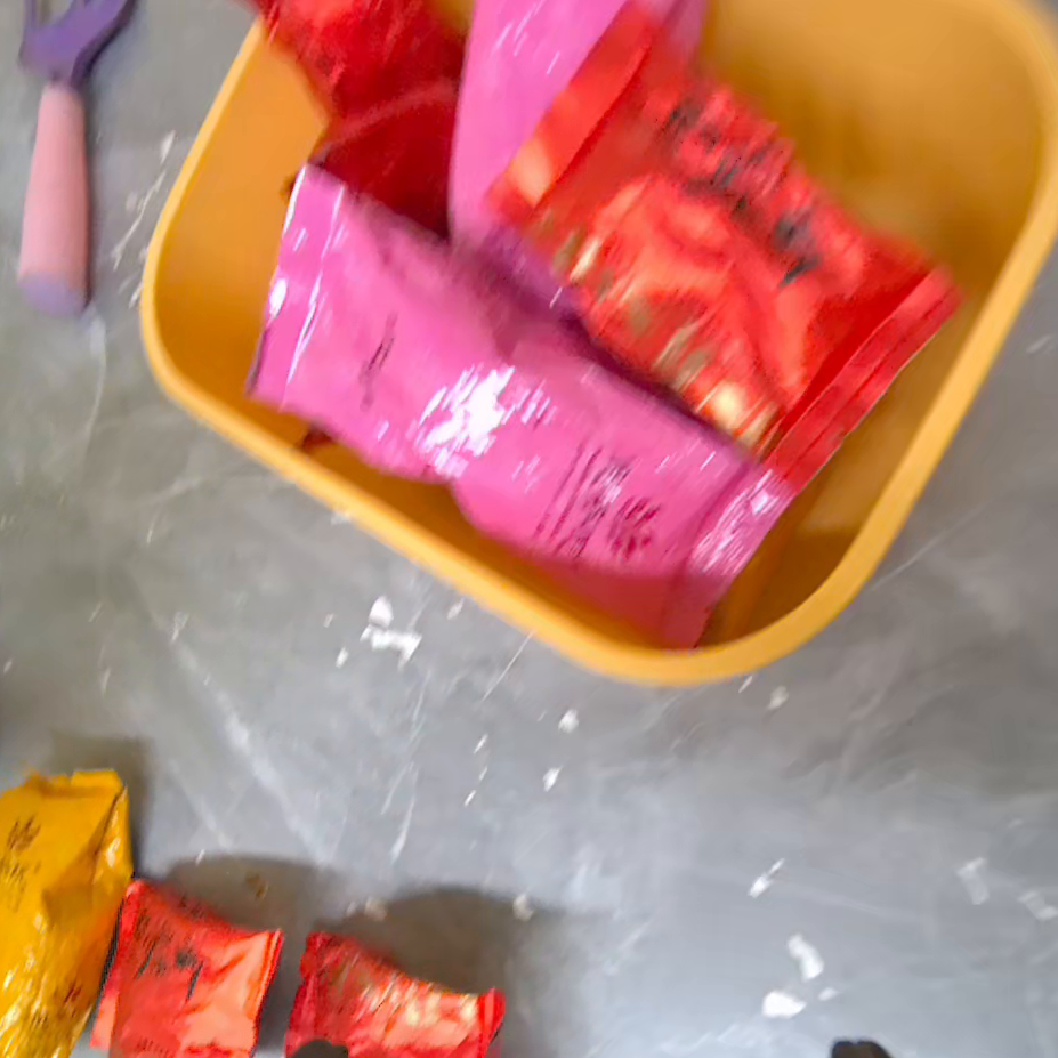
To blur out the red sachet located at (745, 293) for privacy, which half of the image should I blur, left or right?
Right.
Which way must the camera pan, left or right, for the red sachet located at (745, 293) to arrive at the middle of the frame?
Right.
